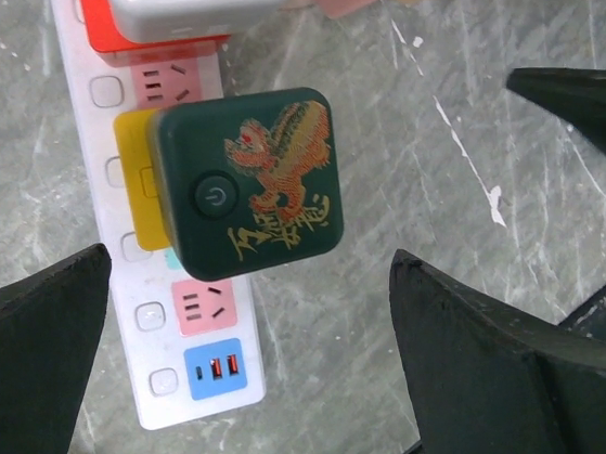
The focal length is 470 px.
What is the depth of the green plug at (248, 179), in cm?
14.9
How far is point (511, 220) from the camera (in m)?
0.348
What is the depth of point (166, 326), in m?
0.269
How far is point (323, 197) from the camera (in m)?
0.155
